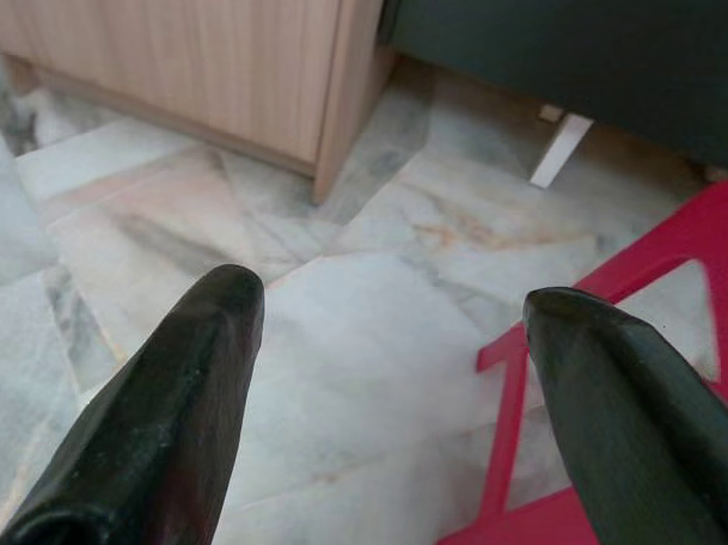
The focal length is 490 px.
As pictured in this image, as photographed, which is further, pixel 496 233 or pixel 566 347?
pixel 496 233

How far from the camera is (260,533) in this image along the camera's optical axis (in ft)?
1.77

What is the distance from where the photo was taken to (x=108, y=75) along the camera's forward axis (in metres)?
0.74

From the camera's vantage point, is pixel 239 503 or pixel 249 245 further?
pixel 249 245

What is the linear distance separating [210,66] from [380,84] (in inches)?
14.59

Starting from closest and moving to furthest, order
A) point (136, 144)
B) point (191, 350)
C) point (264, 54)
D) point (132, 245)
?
point (191, 350) < point (264, 54) < point (132, 245) < point (136, 144)

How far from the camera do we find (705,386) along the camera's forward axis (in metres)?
0.06

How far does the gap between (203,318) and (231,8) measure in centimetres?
62.7

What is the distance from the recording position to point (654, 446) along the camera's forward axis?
62 mm

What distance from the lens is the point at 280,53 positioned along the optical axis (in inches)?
24.28

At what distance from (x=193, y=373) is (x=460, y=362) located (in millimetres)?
677

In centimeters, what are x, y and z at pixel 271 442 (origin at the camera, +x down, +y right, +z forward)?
(21.0, -11.4, 59.6)

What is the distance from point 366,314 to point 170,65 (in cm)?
45.7

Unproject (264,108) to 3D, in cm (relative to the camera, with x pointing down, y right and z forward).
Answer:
(-23.6, -14.3, 69.3)

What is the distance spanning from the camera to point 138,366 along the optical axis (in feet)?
0.21

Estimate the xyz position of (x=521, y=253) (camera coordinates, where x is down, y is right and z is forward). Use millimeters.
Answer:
(-32, 277, 854)

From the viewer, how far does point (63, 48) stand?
721mm

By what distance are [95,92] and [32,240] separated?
0.28m

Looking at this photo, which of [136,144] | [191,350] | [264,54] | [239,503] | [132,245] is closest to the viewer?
[191,350]

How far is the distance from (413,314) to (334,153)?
281 mm

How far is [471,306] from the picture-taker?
0.77 m

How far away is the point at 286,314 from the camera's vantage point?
698 millimetres

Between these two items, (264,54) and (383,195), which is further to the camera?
(383,195)
